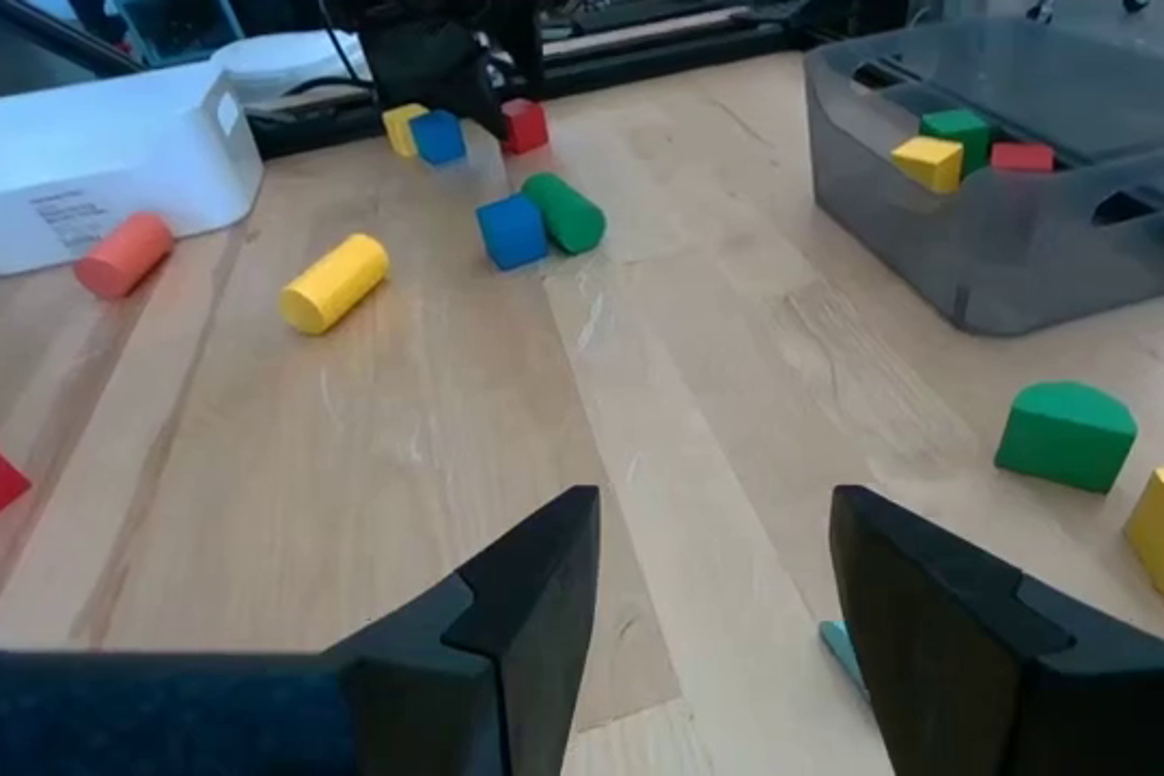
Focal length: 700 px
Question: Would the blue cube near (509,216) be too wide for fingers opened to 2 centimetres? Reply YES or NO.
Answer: YES

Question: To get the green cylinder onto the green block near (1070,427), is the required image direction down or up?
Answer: down

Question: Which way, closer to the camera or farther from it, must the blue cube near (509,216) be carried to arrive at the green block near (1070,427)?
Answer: closer

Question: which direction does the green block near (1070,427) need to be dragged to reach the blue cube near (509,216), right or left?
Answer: left

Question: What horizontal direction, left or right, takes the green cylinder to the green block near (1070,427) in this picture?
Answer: right

